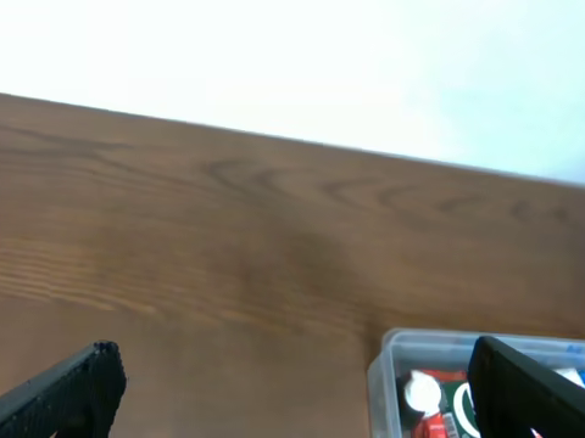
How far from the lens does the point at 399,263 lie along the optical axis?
599 millimetres

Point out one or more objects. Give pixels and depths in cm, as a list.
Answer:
- container (444,346): 45.0 cm

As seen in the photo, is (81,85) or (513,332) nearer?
(513,332)

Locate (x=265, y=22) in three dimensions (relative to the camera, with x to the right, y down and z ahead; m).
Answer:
(-0.037, -0.266, 0.533)

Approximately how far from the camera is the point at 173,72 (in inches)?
23.80

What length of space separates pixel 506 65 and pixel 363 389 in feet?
1.59

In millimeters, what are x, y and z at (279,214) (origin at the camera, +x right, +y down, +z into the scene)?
(-20, -6, 616)

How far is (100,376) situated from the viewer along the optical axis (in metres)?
0.09

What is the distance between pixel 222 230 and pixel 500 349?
20.51 inches

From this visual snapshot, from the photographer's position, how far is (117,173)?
615 millimetres

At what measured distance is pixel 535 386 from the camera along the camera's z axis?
7.1 centimetres

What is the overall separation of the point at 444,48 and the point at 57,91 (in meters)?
0.61

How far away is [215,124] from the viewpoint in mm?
685

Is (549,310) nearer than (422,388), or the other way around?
(422,388)

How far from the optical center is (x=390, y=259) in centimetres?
60.0

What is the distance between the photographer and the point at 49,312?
1.575 feet

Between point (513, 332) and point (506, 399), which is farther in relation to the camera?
point (513, 332)

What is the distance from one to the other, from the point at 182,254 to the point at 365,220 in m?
0.29
